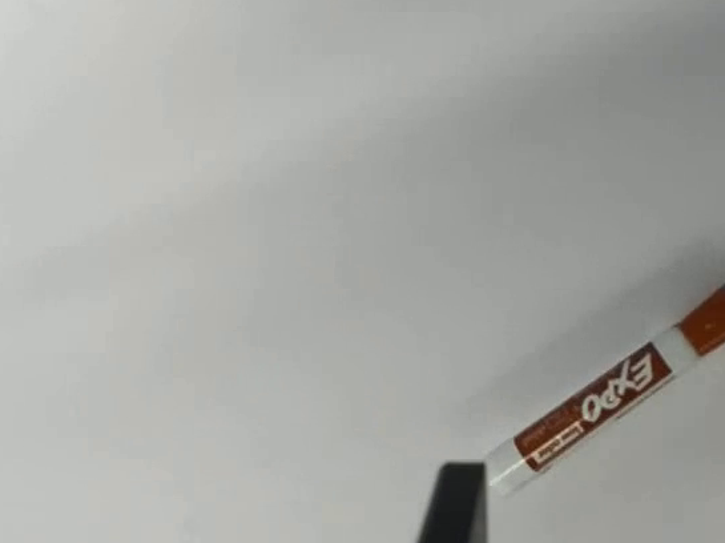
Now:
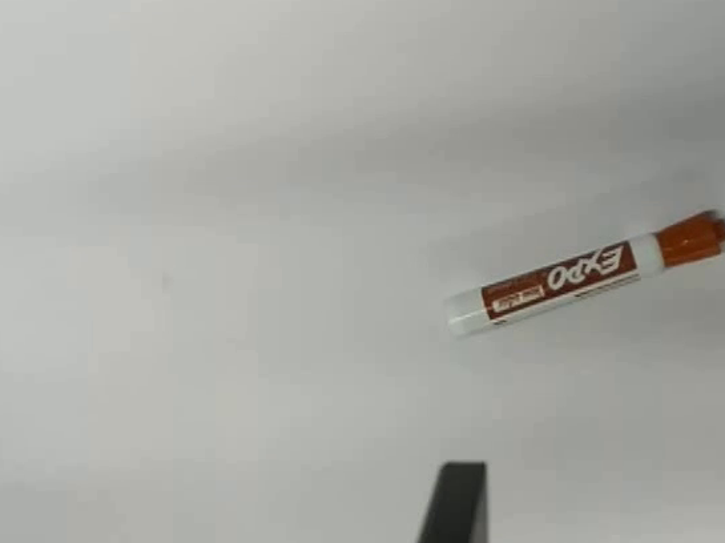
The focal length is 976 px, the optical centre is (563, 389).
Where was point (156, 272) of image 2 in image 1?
[174, 517]
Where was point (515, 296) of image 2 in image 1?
[553, 441]
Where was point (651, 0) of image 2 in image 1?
[593, 86]
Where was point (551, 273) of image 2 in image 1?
[583, 404]
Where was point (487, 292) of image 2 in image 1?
[522, 442]
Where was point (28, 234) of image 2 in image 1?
[37, 518]
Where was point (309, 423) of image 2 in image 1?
out of view
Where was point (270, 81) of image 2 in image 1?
[229, 292]
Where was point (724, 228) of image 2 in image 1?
out of view
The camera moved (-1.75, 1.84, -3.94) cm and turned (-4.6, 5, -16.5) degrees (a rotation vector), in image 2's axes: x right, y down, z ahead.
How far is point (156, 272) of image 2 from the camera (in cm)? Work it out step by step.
In image 1: (174, 517)
Lens distortion: small
Corrected for the turn = (174, 517) rotated by (4.6, -5, 16.5) degrees = (64, 310)
Parallax in x = 64 − 156 = -92 px
Pixels from centre = 64 − 563 = -499 px
Depth = (focal length × move right − pixels from centre × move ahead) / parallax = (976 × (-1.75) − (-499) × (-3.94)) / (-92) = (-1708 − 1966.06) / (-92) = -3674.06 / (-92) = 39.9 cm
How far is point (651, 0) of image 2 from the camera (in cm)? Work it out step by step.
In image 1: (593, 86)
Lens distortion: small
Corrected for the turn = (593, 86) rotated by (4.6, -5, 16.5) degrees = (607, 9)
Parallax in x = 607 − 651 = -44 px
Pixels from centre = 607 − 563 = 44 px
Depth = (focal length × move right − pixels from centre × move ahead) / parallax = (976 × (-1.75) − 44 × (-3.94)) / (-44) = (-1708 − (-173.36)) / (-44) = -1534.64 / (-44) = 34.9 cm
